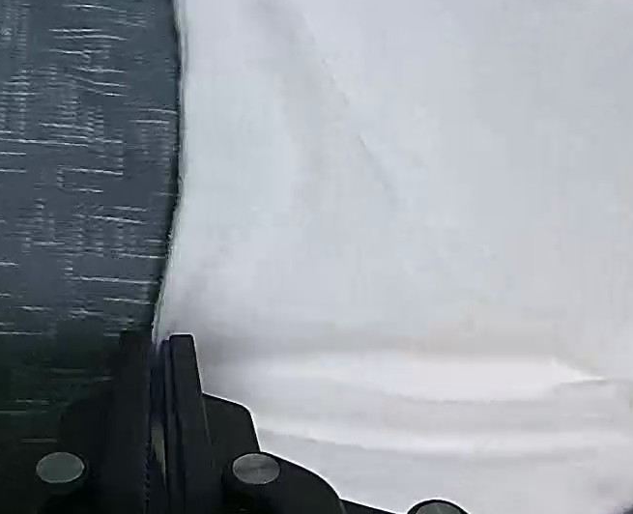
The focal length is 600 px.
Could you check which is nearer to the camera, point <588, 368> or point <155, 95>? point <155, 95>
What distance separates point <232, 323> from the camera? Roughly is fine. about 138 millimetres
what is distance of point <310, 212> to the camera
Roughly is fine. about 156 millimetres
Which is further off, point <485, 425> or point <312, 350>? point <485, 425>
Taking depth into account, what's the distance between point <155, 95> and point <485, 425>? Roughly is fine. about 133 millimetres
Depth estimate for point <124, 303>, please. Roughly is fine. about 128 millimetres
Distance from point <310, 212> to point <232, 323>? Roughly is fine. about 37 millimetres
